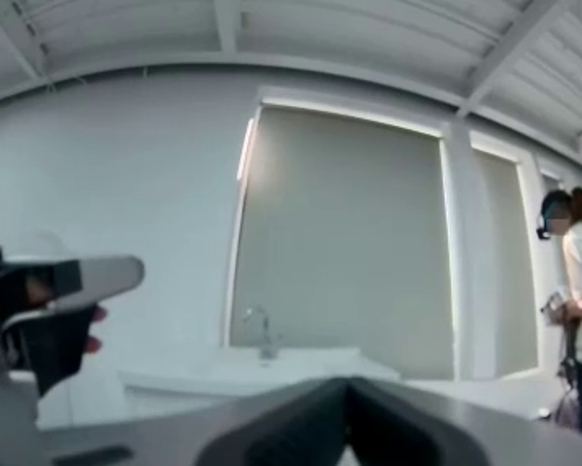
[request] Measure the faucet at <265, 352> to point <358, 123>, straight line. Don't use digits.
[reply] six feet
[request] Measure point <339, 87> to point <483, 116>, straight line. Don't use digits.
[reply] five feet
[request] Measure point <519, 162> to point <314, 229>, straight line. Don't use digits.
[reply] seven feet
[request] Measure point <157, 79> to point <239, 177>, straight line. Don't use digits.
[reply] four feet
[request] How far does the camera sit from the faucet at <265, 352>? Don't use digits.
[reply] four feet
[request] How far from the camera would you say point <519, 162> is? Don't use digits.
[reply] six feet
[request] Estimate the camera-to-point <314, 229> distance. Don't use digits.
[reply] five feet
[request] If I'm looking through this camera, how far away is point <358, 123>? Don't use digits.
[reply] six feet
